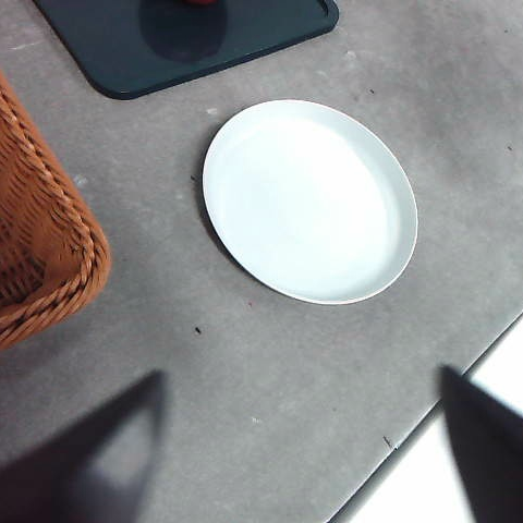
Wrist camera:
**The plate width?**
18.9 centimetres

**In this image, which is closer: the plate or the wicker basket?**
The wicker basket

